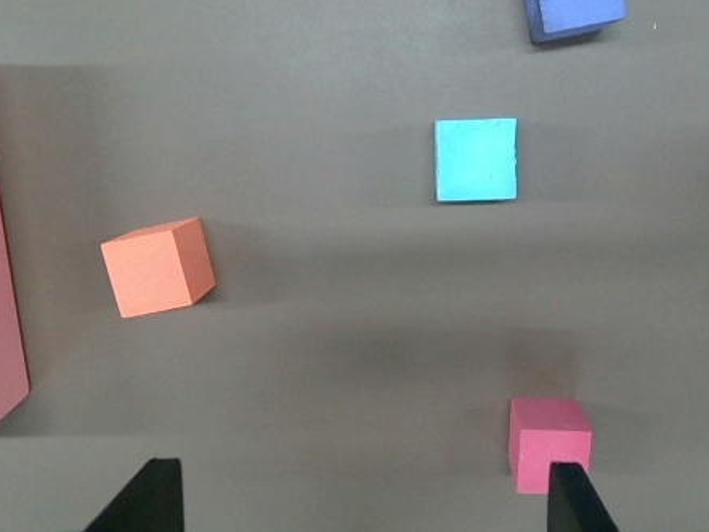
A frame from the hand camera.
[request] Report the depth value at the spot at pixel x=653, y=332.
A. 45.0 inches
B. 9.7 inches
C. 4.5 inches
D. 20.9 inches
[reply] D
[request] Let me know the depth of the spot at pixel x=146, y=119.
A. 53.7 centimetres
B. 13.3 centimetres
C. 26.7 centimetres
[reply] A
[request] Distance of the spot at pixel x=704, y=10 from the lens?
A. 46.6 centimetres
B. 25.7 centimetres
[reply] A
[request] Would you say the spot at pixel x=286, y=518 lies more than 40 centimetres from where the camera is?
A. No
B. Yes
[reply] B
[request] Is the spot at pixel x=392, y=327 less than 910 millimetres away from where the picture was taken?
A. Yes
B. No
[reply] A
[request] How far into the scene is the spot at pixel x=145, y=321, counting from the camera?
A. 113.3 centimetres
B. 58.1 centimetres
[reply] B
